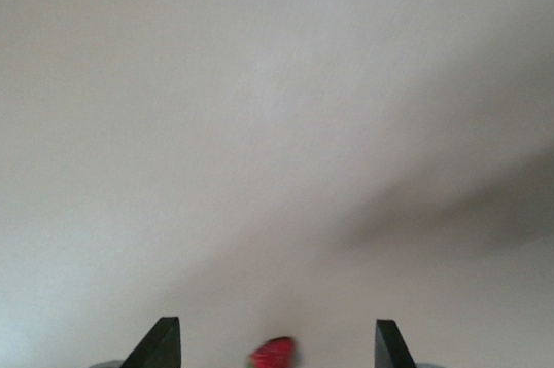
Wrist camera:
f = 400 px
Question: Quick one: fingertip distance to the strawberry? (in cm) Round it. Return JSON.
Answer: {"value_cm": 15}

